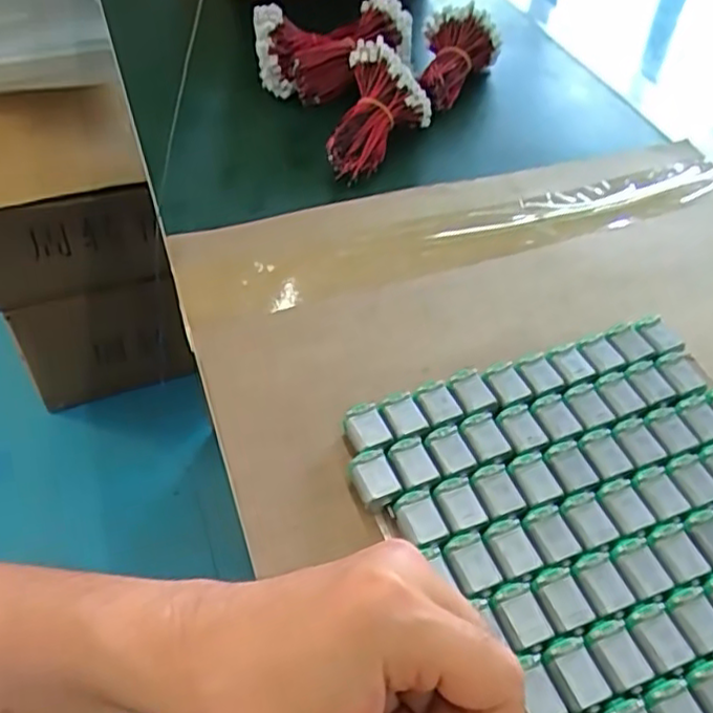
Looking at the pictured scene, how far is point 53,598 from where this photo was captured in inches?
10.86

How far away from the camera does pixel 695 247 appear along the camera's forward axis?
1.535 feet

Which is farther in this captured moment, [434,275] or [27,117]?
[27,117]

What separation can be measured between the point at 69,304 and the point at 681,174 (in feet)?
2.994

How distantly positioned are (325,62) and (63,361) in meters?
0.825

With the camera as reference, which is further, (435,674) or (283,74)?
(283,74)

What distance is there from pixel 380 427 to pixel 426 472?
3.3 cm

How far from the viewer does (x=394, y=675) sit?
0.211 m

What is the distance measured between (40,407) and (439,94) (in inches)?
39.37

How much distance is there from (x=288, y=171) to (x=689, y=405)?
1.073ft

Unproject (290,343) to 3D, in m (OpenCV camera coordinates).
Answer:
(-0.037, -0.007, 0.403)

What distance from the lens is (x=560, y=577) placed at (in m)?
0.300

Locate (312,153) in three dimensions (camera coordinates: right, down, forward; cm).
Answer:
(-3.2, -15.0, 52.7)

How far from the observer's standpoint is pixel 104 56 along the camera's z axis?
37.19 inches

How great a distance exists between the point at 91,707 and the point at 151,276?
2.960 feet

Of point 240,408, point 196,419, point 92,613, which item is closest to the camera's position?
point 92,613

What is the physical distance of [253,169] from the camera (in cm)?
53.9

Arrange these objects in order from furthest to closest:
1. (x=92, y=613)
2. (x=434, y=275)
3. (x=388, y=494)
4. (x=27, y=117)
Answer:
(x=27, y=117) → (x=434, y=275) → (x=388, y=494) → (x=92, y=613)

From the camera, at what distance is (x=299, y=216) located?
47.5cm

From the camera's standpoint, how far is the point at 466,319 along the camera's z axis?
413mm

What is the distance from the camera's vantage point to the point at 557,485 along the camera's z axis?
329 millimetres

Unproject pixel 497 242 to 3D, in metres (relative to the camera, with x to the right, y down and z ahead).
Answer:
(0.092, -0.074, 0.466)

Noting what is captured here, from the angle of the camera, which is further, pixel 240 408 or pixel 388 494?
pixel 240 408
